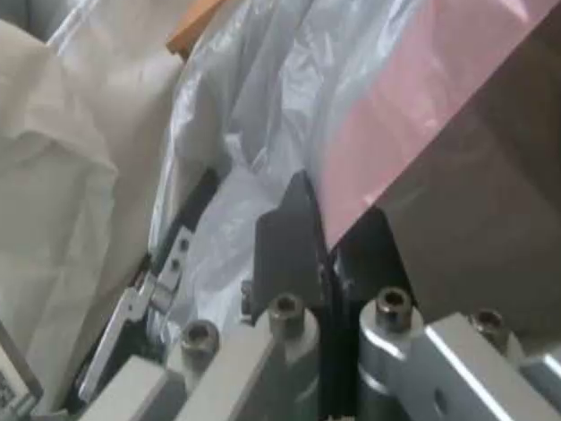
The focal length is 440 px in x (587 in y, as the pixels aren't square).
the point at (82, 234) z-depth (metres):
0.442
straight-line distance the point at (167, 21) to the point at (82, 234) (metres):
0.263
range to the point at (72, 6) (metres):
0.413
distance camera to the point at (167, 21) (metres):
0.588
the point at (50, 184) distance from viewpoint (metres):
0.413
